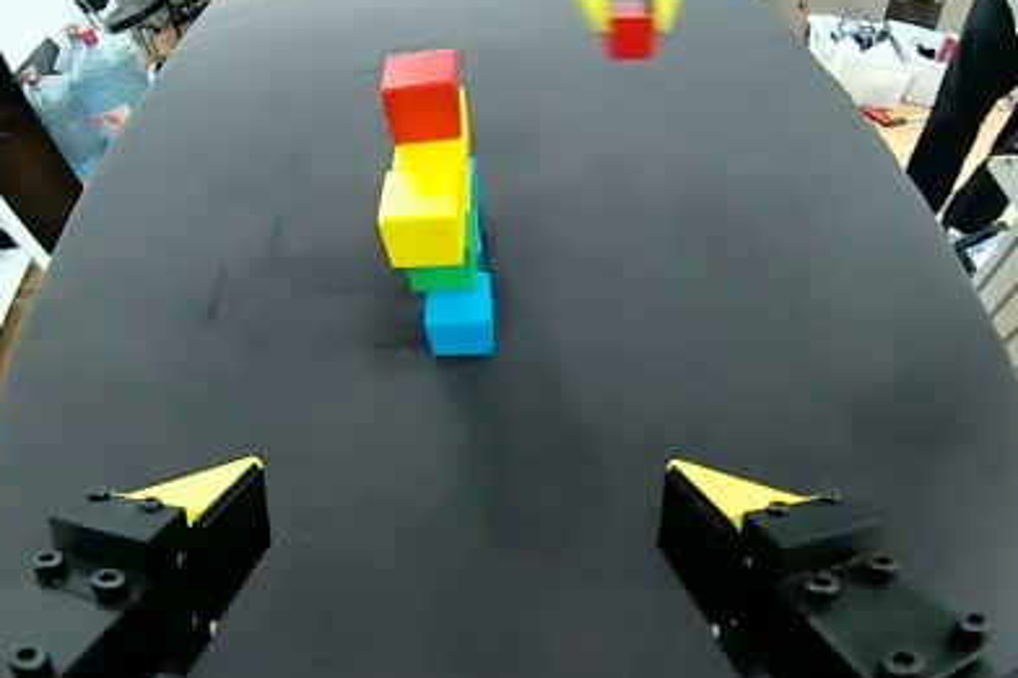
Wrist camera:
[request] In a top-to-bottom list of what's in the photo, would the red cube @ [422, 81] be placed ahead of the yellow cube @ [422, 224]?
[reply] yes
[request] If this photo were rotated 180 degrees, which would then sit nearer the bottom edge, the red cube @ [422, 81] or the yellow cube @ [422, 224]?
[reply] the red cube
